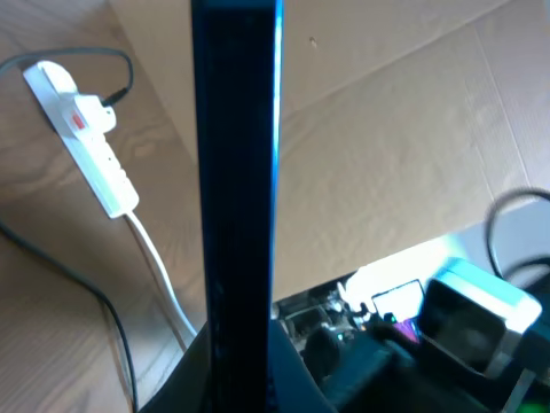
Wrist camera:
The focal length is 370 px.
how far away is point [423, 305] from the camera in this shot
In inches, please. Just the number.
7.7
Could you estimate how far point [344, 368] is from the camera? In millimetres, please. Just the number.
205
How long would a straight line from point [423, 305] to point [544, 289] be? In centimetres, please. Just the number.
9.9
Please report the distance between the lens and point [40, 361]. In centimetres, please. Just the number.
29.4
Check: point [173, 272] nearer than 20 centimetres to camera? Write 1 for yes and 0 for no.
0
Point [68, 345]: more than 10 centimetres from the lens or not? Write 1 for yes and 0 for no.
1
